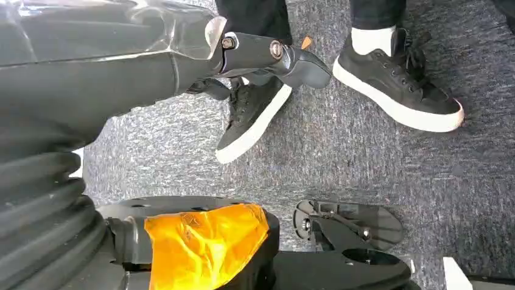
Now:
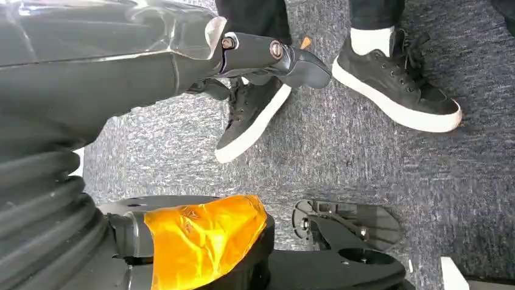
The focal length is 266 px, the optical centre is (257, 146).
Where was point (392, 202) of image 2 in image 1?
[394, 202]
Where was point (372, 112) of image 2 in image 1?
[374, 112]
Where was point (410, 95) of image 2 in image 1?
[412, 95]
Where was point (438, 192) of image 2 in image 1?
[440, 192]
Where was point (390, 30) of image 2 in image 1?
[391, 29]
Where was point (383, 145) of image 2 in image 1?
[384, 145]
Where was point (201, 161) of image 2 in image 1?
[202, 161]
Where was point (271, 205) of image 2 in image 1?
[272, 205]
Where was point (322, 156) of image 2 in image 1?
[324, 156]
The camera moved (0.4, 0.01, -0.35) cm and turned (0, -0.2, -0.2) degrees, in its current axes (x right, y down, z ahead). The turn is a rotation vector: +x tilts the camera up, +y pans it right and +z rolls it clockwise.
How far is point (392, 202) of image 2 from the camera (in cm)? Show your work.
Same point in image 1: (394, 202)
Lens distortion: small
Corrected for the turn = (394, 202) rotated by (0, 0.2, 0.2) degrees = (395, 203)
Disparity in x = 395 - 392 = 3 px, too small to triangulate
Estimated depth ~ 62.0 cm
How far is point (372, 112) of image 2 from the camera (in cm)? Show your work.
Same point in image 1: (374, 112)
Lens distortion: small
Corrected for the turn = (374, 112) rotated by (0, 0.2, 0.2) degrees = (375, 112)
Disparity in x = 375 - 372 = 3 px, too small to triangulate
Estimated depth ~ 67.7 cm
